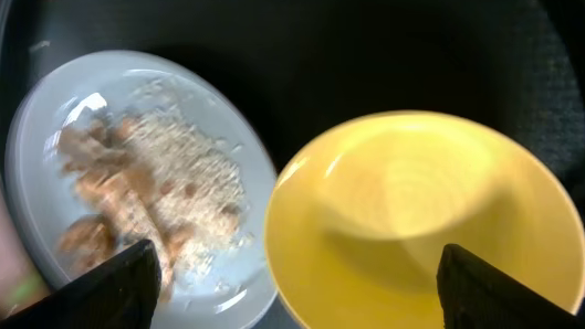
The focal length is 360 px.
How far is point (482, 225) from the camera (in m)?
0.170
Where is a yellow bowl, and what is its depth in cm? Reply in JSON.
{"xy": [411, 181], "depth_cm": 17.7}
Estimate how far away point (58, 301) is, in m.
0.062
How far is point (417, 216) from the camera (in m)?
0.180
